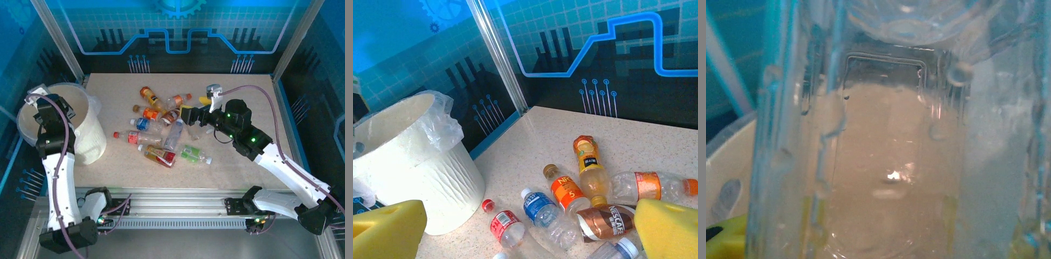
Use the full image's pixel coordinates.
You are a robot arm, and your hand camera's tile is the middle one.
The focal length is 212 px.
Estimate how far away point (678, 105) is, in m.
0.52
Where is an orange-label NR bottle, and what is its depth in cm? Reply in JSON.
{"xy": [567, 193], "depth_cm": 44.2}
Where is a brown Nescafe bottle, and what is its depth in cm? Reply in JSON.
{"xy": [609, 221], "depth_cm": 37.2}
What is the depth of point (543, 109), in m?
0.87
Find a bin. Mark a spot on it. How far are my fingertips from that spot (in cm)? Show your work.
Where the fingertips would meet: at (529, 209), depth ≈ 9.3 cm
Bin: at (423, 178), depth ≈ 44.5 cm
Ahead = object depth - fingertip depth = 44.5 - 9.3 = 35.2 cm
Right of the fingertips ≈ -22.0 cm
Down from the fingertips ≈ 6.4 cm
Distance = sqrt(ahead^2 + right^2 + down^2) = sqrt(35.2^2 + (-22.0)^2 + 6.4^2) = 42.0 cm
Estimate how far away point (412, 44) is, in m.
0.63
